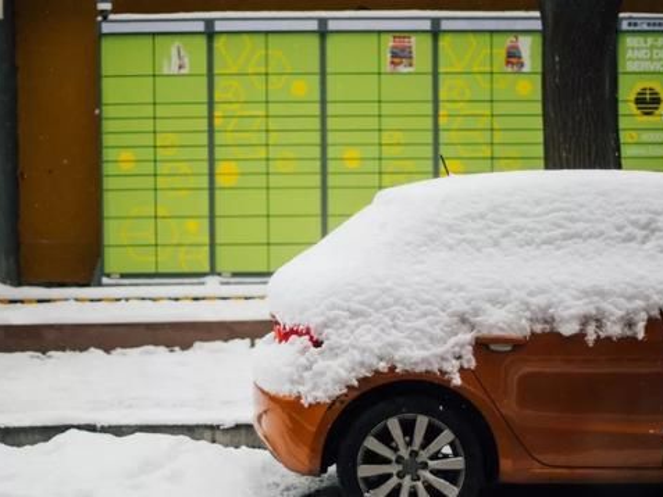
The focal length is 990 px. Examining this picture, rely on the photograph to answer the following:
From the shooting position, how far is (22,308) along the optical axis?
1087 cm

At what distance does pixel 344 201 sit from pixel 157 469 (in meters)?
6.15

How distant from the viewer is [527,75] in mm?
12020

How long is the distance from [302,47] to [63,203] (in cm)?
353

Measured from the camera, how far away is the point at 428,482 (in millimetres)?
5194

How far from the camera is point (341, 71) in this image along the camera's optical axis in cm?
1196

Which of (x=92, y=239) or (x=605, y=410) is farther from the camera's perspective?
(x=92, y=239)

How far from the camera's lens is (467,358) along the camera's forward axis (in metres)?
5.11

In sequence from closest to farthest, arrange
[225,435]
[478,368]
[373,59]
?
[478,368] → [225,435] → [373,59]

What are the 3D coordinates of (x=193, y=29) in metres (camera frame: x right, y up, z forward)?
(-1.66, 2.63, 11.88)

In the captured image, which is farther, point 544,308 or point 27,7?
point 27,7

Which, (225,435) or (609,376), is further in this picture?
(225,435)

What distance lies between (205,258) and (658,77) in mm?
5943

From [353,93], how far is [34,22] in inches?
159

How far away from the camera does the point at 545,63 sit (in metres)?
8.67

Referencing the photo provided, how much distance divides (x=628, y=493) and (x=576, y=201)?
185 cm

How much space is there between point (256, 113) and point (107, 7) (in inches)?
85.3

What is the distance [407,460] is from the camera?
17.1 feet

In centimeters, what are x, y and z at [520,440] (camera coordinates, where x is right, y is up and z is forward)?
(99, -100, 516)

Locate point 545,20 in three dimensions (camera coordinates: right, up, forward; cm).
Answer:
(188, 200, 867)

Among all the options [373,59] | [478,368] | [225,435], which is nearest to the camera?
[478,368]

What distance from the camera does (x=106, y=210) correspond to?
11994 mm

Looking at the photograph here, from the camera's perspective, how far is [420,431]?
5186 millimetres
